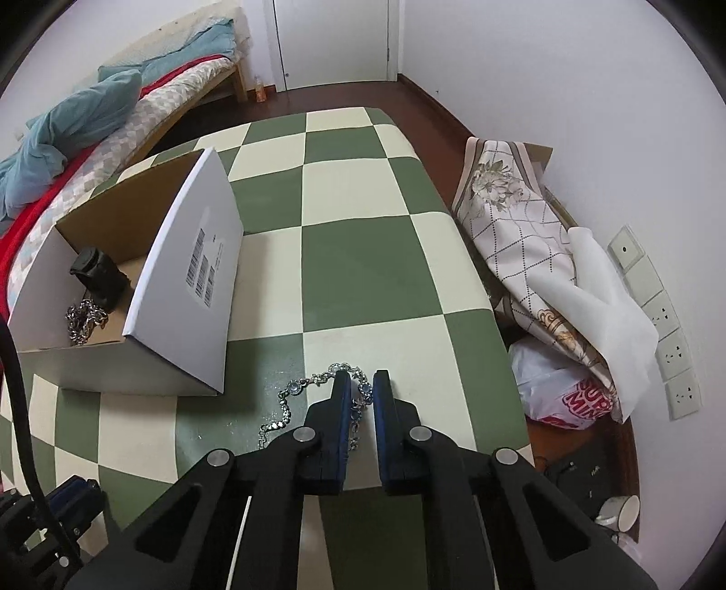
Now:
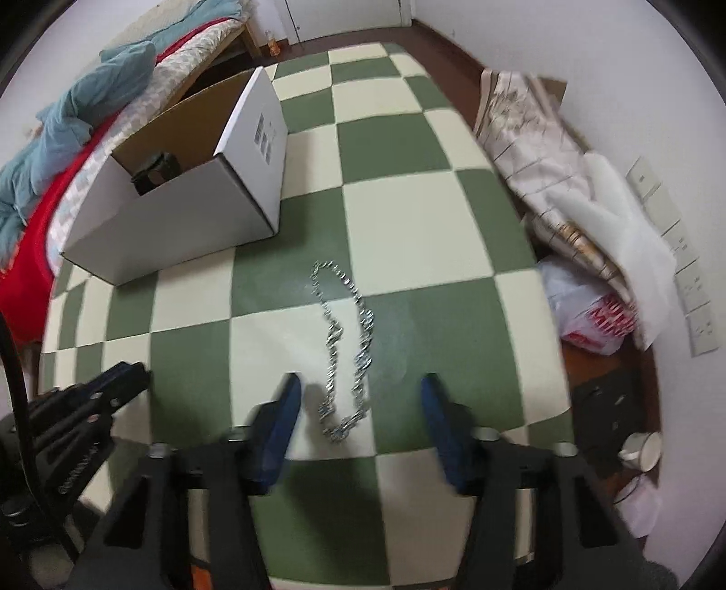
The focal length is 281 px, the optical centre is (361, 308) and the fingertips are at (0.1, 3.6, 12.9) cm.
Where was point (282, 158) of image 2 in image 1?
[231, 278]
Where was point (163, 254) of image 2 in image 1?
[101, 384]
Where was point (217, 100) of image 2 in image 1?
[162, 186]
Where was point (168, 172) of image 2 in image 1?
[104, 278]
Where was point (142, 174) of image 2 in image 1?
[78, 271]
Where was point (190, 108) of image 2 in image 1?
[134, 189]
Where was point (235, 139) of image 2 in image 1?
[154, 293]
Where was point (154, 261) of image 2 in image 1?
[94, 386]
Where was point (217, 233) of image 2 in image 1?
[152, 384]
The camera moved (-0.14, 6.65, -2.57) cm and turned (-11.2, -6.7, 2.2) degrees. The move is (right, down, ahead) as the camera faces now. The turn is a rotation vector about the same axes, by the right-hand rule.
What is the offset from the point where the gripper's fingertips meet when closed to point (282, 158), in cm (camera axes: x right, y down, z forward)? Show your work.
Match in image 1: (231, 278)
Lens distortion: too large to triangulate
Depth by eye ≈ 18.2 cm
Right of the camera ≈ -5.9 cm
Down from the camera ≈ -11.2 cm
From the fingertips = (right, down, depth) − fingertips = (-5.9, -11.2, 18.2) − (0.1, 3.6, 12.9) = (-6.0, -14.8, 5.3) cm
Between the fingers? no
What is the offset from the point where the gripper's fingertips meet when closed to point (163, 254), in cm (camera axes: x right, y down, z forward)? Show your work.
Match in image 1: (101, 384)
Lens distortion: too large to triangulate
Depth by eye ≈ 16.0 cm
Right of the camera ≈ -14.1 cm
Down from the camera ≈ -3.8 cm
From the fingertips = (right, down, depth) − fingertips = (-14.1, -3.8, 16.0) − (0.1, 3.6, 12.9) = (-14.2, -7.4, 3.1) cm
Between the fingers? no
